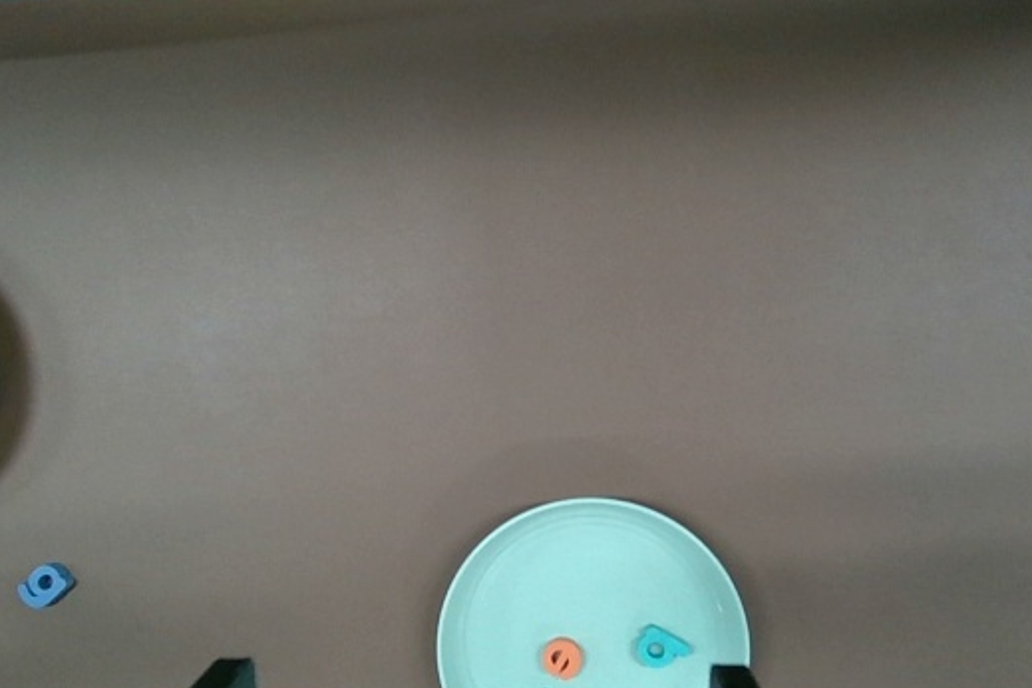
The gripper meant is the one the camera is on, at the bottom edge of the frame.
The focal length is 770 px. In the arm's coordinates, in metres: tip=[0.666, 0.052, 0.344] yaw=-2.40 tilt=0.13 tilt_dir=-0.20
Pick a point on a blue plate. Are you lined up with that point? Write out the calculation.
Blue plate: at (599, 575)
Going straight down, the gripper lands at: (558, 485)
Error right in the image: about 0.027 m
Error up in the image: about -0.060 m
Image right, in the arm's axes = (cos(yaw), sin(yaw)) = (cos(-2.40), sin(-2.40)) = (-0.737, -0.675)
Image up, in the arm's axes = (-sin(yaw), cos(yaw)) = (0.675, -0.737)
Move = error right * image right + error up * image up = 0.027 * (-0.737, -0.675) + (-0.060) * (0.675, -0.737) = (-0.060, 0.026) m
Target = tip + move = (0.666, 0.052) + (-0.060, 0.026) = (0.606, 0.078) m
Length of the move = sqrt((-0.060)^2 + 0.026^2) = 0.065 m
Lined up (within 0.02 m)? 0.065 >= 0.02, so no
